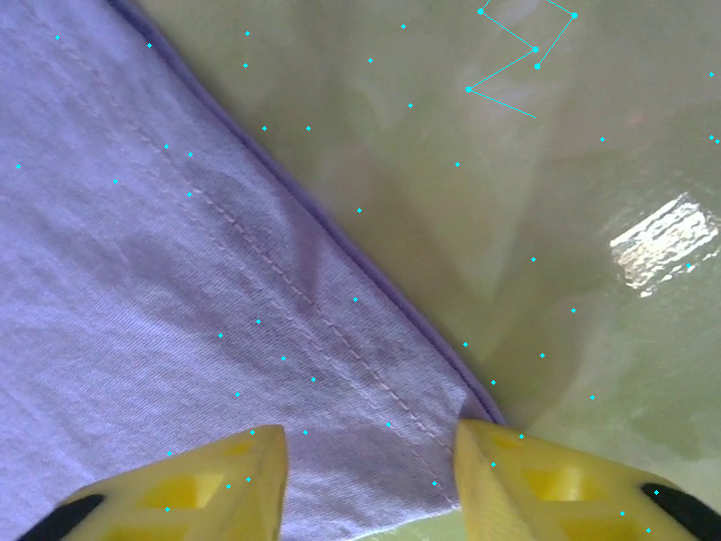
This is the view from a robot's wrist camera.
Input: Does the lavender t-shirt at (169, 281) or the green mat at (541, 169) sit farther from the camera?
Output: The lavender t-shirt
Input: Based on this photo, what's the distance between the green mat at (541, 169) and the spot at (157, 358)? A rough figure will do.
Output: 10 centimetres
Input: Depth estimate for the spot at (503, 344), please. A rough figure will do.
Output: 9 centimetres
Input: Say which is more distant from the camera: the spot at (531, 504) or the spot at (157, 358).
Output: The spot at (157, 358)
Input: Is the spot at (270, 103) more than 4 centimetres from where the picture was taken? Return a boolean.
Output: True
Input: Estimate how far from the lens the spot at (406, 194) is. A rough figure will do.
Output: 8 centimetres
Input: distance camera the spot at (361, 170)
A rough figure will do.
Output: 8 centimetres
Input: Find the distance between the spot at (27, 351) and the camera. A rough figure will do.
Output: 12 centimetres
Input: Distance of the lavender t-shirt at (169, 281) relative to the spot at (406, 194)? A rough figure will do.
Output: 6 centimetres
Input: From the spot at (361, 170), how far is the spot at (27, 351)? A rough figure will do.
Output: 11 centimetres
